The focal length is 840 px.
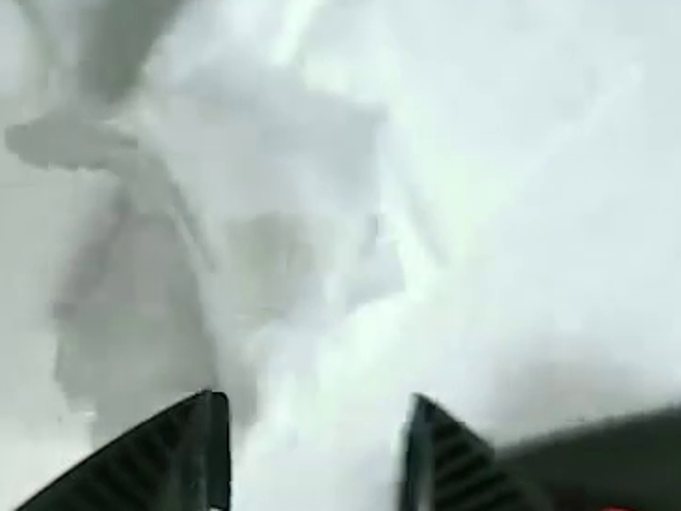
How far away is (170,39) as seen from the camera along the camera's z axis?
0.24m

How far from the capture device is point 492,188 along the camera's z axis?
0.900ft

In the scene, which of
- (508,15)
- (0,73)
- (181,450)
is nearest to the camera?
(181,450)

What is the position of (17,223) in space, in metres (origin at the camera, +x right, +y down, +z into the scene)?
(-0.093, -0.009, 0.238)

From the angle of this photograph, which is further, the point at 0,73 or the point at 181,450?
the point at 0,73

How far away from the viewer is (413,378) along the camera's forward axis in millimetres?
279

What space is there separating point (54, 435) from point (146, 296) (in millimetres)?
52

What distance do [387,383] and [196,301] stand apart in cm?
7.0

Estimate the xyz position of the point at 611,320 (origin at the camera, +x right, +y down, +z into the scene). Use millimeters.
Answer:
(92, 22, 293)

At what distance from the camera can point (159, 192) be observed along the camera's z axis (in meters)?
0.25

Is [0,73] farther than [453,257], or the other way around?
[453,257]

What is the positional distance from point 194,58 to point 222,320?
0.258 feet

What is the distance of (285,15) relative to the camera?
24.9 cm

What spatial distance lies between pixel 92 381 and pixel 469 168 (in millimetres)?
136

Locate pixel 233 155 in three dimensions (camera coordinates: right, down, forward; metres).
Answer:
(-0.032, -0.030, 0.251)

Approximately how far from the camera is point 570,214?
283mm

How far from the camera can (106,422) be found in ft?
0.83

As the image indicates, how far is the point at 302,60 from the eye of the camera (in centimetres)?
25.2

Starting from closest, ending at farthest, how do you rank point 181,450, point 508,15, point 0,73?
1. point 181,450
2. point 0,73
3. point 508,15

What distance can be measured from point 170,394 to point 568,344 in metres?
0.14

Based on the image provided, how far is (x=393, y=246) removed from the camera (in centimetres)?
26.9

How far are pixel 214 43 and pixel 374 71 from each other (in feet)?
0.16
